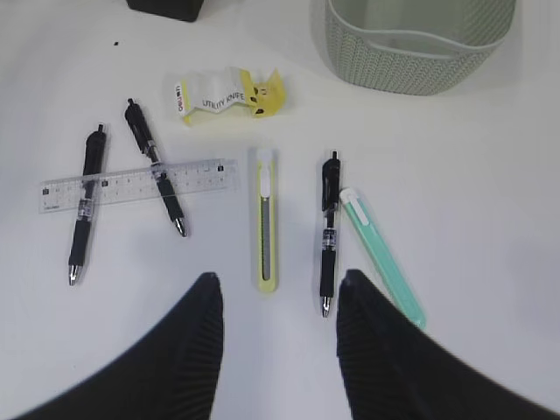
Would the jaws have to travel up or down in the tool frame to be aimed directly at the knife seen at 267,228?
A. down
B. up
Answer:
A.
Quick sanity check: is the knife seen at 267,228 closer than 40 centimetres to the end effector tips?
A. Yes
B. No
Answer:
A.
